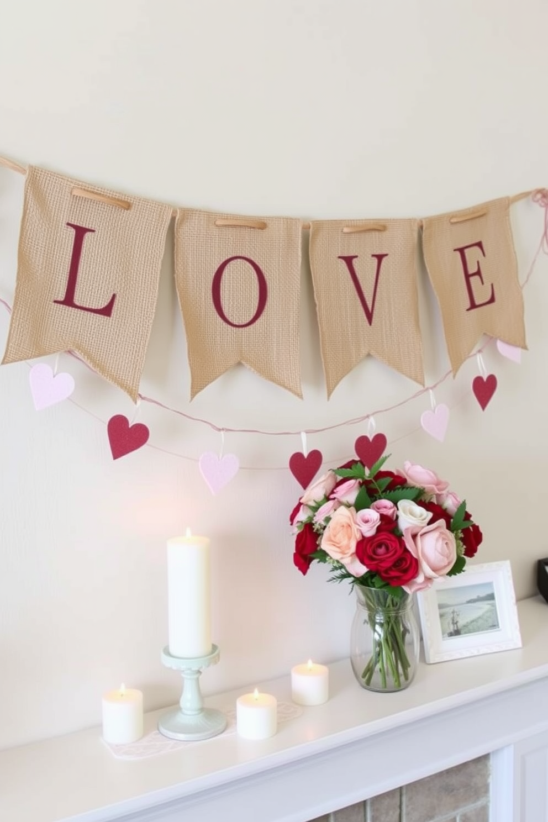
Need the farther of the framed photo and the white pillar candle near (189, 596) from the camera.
My answer is the framed photo.
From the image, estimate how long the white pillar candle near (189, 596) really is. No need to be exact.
I make the white pillar candle near (189, 596) about 0.2 meters.
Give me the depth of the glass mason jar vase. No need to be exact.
Maybe 2.1 meters.
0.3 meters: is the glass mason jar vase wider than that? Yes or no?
No.
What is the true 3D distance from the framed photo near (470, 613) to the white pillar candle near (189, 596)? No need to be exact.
approx 0.6 meters
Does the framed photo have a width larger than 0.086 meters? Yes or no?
Yes.
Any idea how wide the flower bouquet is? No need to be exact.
Close to 0.3 meters.
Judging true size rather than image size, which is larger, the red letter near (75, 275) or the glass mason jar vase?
In real life, the glass mason jar vase.
